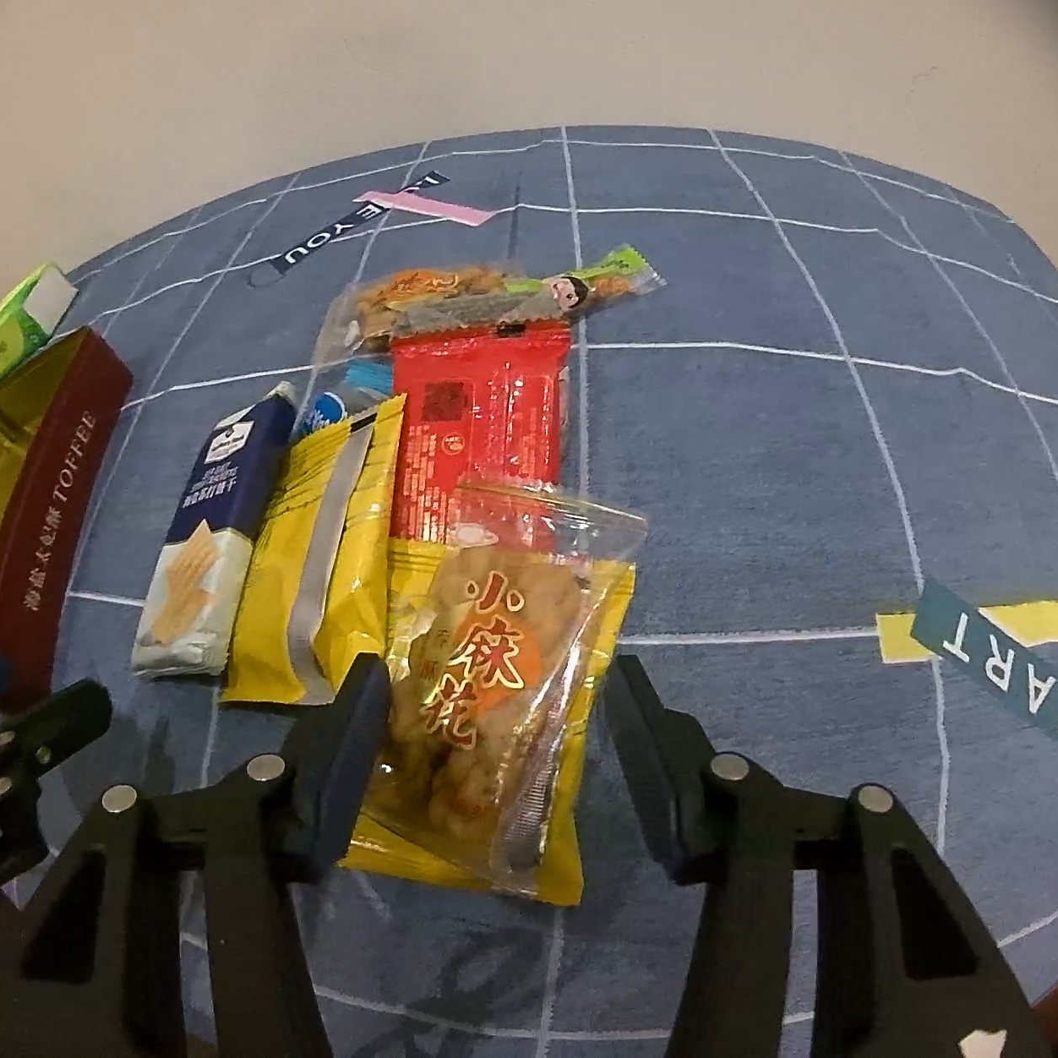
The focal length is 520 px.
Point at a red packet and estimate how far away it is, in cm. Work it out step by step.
Position in the image: (482, 395)
Edges: (403, 431), (559, 431)
Size in the image = 559 - 403 = 156 px
Physical size ≈ 4.9 cm
Distance from the camera = focal length × physical size / size in the image = 520 × 4.9 / 156 = 16.3 cm
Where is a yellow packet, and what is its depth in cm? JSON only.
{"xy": [313, 602], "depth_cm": 13.9}
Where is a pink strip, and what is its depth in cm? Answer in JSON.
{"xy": [407, 201], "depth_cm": 30.5}
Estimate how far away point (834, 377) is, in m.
0.185
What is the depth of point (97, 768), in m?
0.153
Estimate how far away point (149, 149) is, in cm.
34.4
